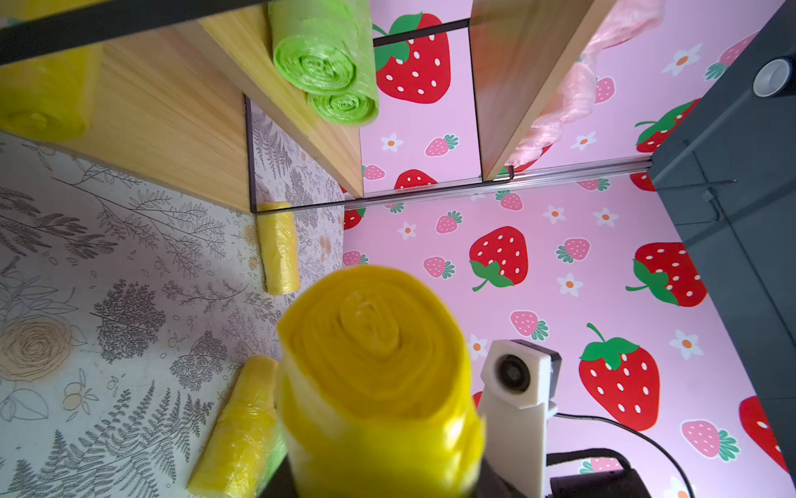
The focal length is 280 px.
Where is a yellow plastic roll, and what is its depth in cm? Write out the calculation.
Position in the image: (277, 237)
Edges: (261, 256), (296, 250)
Size in the image = √((296 − 261)² + (256 − 250)²) = 36 px
Actual size ≈ 5.1 cm
Distance from the camera = focal length × actual size ÷ size in the image = 280 × 5.1 ÷ 36 = 39.7 cm
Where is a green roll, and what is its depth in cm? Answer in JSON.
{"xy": [321, 32], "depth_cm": 14.9}
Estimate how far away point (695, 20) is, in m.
0.520
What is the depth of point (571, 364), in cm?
67.6
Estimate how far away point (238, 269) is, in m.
0.371
